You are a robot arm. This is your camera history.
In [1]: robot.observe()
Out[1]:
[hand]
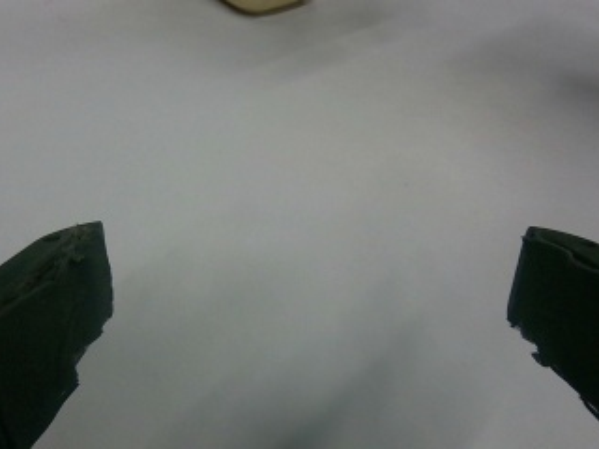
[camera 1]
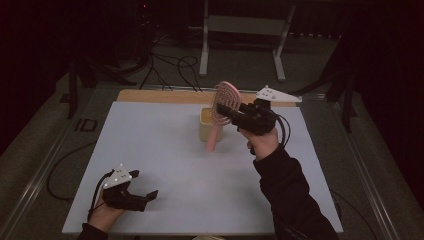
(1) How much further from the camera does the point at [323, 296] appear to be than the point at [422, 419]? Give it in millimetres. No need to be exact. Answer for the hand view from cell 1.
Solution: 21 millimetres.
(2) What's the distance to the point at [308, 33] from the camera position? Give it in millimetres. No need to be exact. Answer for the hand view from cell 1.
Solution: 291 millimetres.
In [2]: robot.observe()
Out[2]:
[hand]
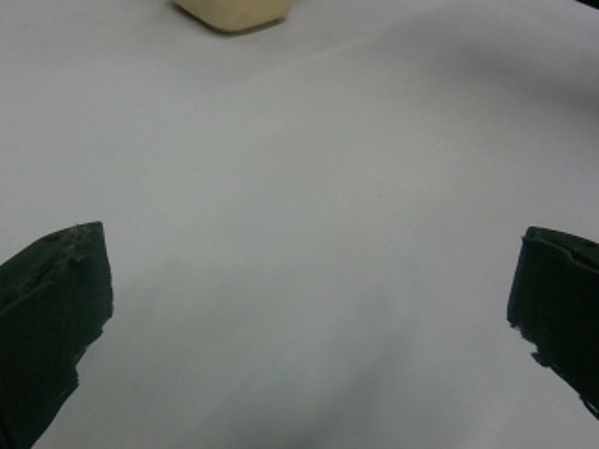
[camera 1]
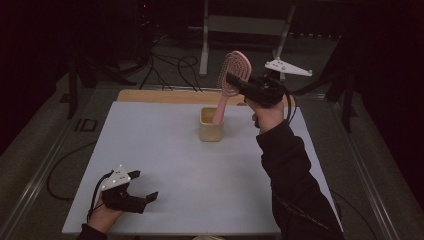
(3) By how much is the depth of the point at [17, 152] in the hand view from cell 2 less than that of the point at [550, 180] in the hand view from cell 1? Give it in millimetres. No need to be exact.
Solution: 48 millimetres.
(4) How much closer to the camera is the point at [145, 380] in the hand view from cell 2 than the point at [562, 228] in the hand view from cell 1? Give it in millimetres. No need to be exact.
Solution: 78 millimetres.
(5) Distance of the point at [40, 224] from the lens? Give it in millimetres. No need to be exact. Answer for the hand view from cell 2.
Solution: 164 millimetres.
